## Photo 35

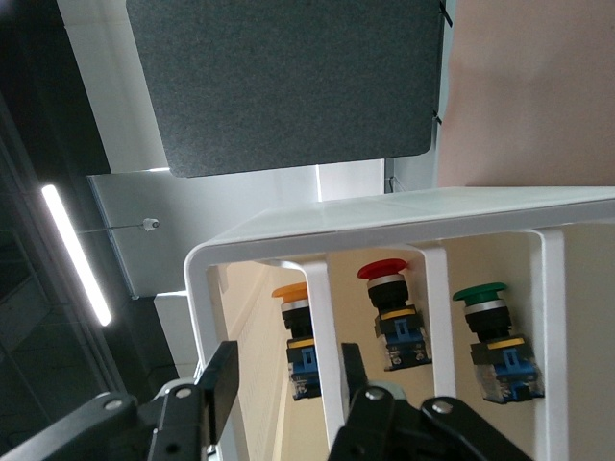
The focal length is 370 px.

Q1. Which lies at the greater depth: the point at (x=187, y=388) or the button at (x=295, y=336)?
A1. The button at (x=295, y=336) is the more distant one.

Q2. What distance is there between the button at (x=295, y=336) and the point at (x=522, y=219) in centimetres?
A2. I get 15.9 cm.

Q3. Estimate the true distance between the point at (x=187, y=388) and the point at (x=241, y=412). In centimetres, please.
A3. 12.7 cm

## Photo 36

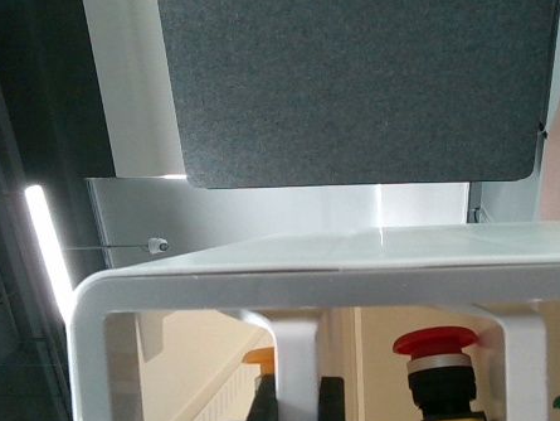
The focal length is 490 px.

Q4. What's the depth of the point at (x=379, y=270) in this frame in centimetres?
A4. 14.3 cm.

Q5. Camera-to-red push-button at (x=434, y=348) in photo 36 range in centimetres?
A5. About 20.6 cm from the camera.

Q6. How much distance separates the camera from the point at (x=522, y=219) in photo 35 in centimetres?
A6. 20.3 cm or so.

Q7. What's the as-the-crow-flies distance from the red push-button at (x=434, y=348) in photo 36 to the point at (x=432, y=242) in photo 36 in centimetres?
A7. 4.7 cm or so.

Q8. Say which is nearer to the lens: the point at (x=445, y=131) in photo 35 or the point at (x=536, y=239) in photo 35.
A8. The point at (x=536, y=239) in photo 35 is nearer the lens.

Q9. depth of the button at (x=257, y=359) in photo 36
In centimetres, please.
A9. It's roughly 19.4 cm from the lens.

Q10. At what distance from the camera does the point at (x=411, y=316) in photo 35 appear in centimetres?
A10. It's 26.1 cm away.

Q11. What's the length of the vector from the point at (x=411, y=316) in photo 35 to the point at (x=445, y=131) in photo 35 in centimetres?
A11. approx 42.1 cm

